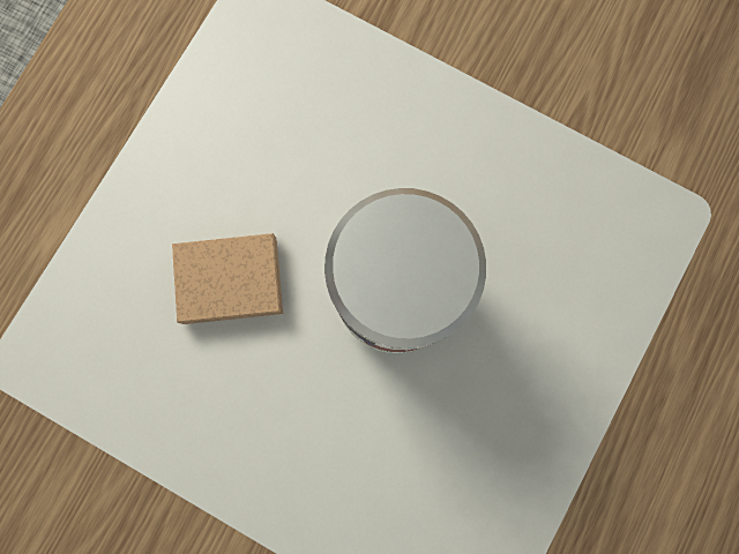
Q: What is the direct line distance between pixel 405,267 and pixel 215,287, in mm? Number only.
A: 144
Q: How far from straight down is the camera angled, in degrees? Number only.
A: 8
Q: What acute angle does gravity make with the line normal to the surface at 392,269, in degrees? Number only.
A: 0
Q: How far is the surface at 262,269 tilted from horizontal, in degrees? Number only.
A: 0
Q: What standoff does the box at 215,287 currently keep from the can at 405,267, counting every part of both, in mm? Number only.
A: 33
